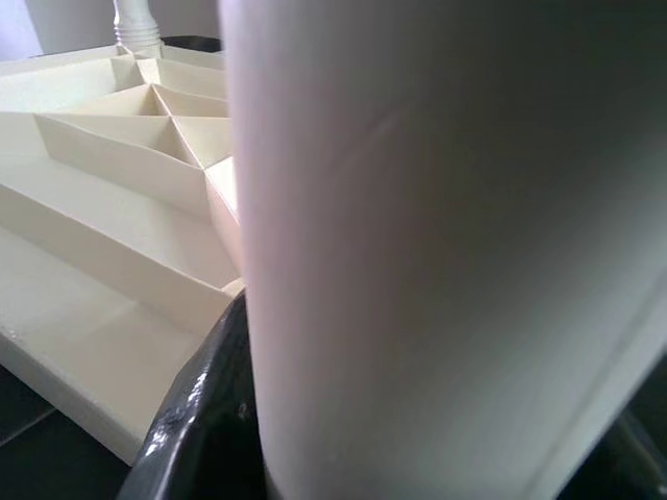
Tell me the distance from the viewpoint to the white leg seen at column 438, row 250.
1.7 in

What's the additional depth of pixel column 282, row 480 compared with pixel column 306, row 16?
0.8 in

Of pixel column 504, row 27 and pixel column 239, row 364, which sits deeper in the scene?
Pixel column 239, row 364

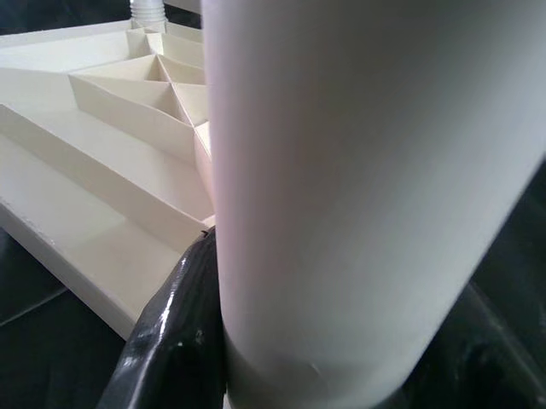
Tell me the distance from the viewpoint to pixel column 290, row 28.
1.6 in

